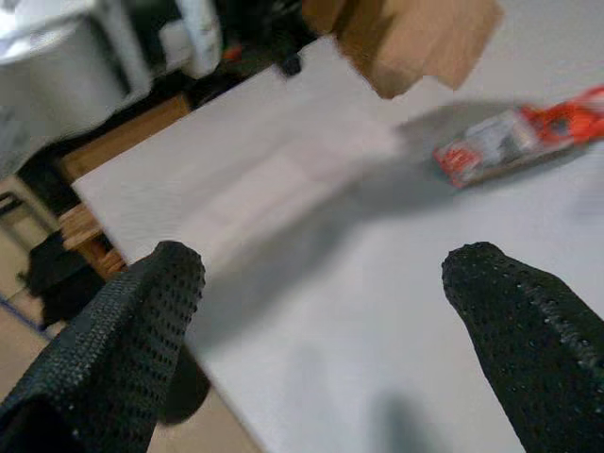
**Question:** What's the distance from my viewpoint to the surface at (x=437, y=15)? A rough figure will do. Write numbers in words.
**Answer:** Twenty-three centimetres

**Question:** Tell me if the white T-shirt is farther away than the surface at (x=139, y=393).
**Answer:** No white T-shirt in view

